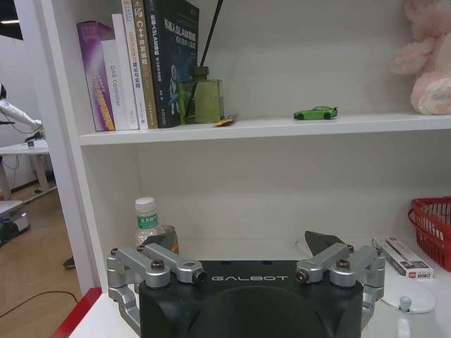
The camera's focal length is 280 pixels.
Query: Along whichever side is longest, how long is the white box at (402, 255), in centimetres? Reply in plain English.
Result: The overall length of the white box at (402, 255) works out to 14.2 cm.
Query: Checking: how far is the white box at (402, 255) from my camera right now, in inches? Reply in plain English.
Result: The white box at (402, 255) has a depth from the camera of 24.9 in.
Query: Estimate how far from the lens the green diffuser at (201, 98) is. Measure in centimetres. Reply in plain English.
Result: The green diffuser at (201, 98) sits 58.1 cm from the camera.
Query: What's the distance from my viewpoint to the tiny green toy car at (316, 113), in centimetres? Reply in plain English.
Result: The z-distance from the camera to the tiny green toy car at (316, 113) is 52.4 cm.
